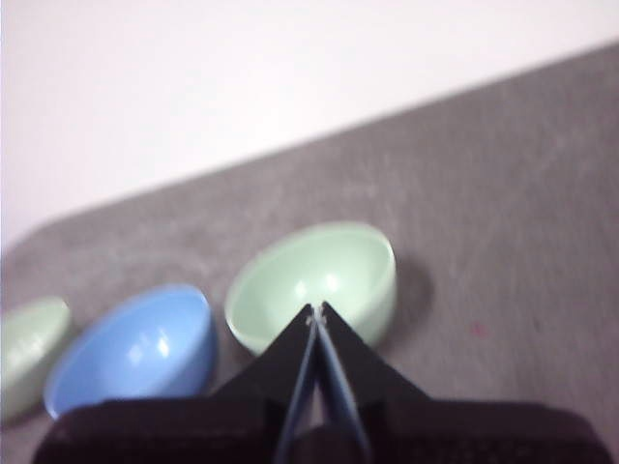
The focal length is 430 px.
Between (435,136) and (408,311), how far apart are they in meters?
0.347

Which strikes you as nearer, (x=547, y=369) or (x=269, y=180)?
(x=547, y=369)

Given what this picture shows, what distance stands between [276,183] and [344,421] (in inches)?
24.66

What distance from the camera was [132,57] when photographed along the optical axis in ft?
2.514

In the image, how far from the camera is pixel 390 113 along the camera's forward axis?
0.757 meters

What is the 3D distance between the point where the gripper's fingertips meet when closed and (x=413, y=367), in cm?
19.1

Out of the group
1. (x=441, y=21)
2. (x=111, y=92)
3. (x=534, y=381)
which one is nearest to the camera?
(x=534, y=381)

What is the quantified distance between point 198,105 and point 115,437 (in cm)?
81.1

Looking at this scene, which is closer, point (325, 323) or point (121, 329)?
point (325, 323)

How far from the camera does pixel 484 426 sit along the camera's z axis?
55 mm

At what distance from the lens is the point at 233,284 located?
0.482m

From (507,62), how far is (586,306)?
0.521 meters

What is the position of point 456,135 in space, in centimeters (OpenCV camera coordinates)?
(18.8, -12.8, 59.1)

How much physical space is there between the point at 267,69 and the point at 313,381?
0.709 metres

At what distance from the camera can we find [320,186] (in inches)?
24.45

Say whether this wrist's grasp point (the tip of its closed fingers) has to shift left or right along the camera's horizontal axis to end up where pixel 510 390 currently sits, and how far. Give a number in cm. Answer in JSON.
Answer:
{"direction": "right", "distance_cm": 11.5}

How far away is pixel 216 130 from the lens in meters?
0.821

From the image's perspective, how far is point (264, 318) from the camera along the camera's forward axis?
371mm

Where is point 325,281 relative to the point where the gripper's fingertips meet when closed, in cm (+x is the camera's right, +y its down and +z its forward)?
(0.8, 2.1, 26.5)

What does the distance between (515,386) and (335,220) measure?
29.3 centimetres

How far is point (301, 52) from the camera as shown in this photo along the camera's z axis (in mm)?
721

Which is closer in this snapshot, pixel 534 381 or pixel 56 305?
pixel 534 381

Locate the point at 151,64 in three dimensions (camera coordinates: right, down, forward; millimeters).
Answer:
(-291, -292, 768)

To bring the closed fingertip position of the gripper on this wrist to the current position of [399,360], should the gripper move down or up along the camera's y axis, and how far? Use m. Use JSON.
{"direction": "down", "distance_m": 0.066}

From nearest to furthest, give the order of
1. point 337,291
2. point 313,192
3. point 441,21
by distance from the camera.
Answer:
1. point 337,291
2. point 313,192
3. point 441,21

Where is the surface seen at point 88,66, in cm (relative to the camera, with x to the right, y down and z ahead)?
(-41.0, -29.5, 78.5)

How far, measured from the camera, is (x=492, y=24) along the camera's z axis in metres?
0.661
